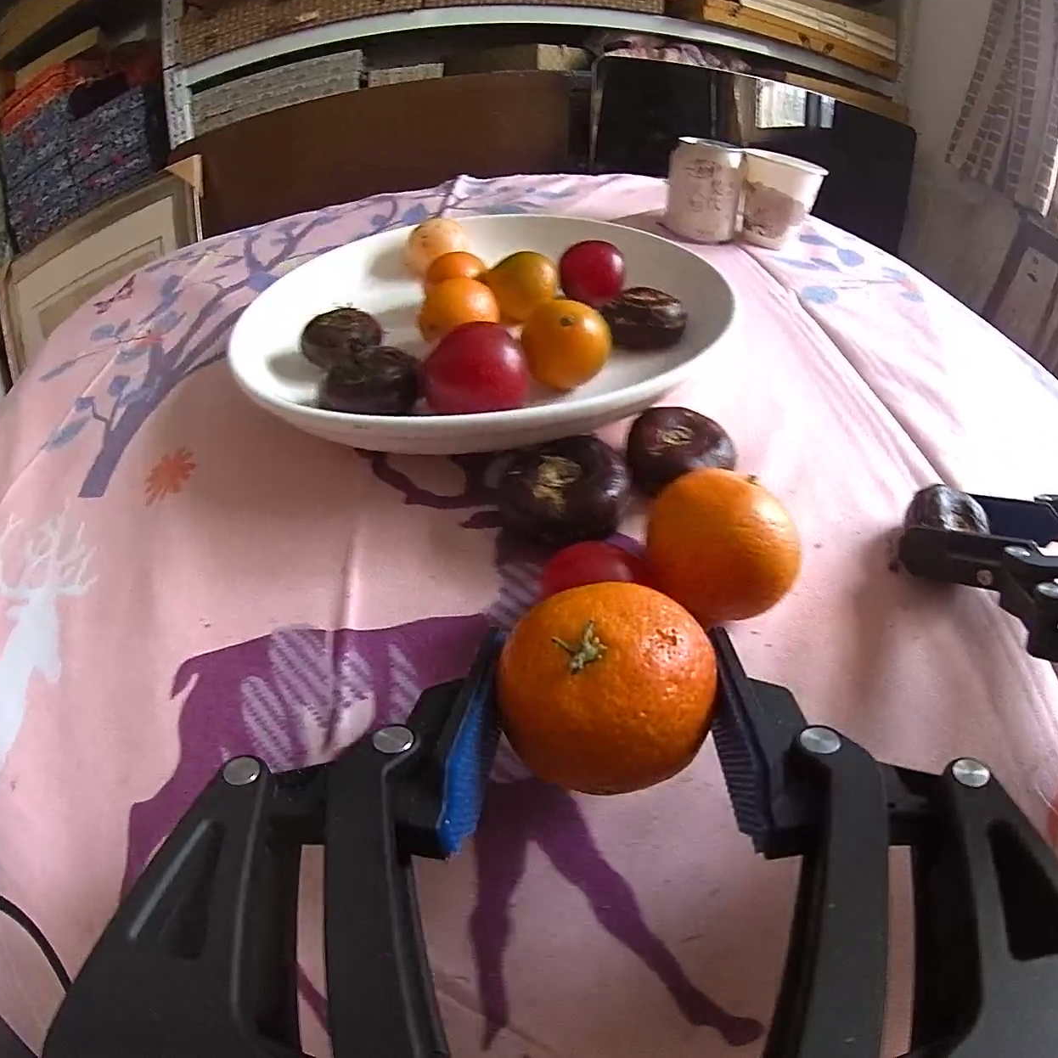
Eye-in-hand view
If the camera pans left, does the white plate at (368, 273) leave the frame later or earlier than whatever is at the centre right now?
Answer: later
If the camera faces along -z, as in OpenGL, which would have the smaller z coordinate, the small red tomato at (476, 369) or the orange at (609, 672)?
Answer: the small red tomato
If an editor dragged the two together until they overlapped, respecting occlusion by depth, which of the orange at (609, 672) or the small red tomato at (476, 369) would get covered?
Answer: the small red tomato
